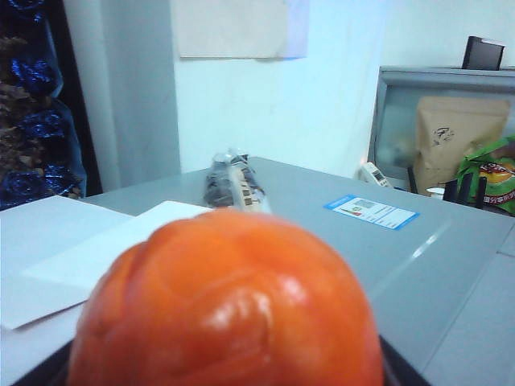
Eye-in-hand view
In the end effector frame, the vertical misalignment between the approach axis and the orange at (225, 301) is 31 millimetres up.
